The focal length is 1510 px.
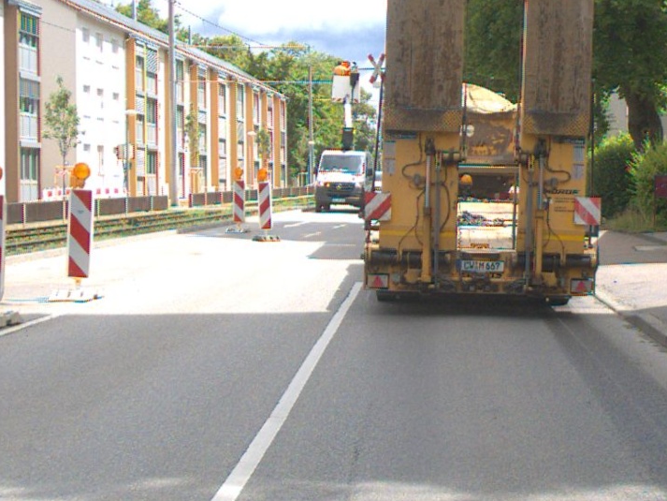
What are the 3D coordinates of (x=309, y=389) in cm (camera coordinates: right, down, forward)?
(-17, 95, 1103)

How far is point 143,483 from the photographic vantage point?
7.69 meters

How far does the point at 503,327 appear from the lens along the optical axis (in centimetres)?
1530

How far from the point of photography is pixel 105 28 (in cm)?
7574

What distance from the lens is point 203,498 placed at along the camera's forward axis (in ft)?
24.2

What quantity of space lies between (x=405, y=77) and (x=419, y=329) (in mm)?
2531

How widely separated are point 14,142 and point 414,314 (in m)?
47.1

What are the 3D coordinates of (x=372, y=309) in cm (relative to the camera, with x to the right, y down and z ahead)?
(45, 63, 1704)

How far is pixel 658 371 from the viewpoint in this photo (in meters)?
11.9

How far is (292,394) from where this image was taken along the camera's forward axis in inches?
423

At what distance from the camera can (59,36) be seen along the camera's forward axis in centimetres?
7127

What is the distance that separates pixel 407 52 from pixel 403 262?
6.88 feet

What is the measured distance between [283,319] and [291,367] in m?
3.73

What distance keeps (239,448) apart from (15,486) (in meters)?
1.43

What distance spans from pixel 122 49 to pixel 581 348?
67.9 meters

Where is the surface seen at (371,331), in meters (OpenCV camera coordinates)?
(0.39, 0.76, 15.12)

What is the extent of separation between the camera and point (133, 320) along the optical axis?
52.9 feet

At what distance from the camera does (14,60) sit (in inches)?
2413
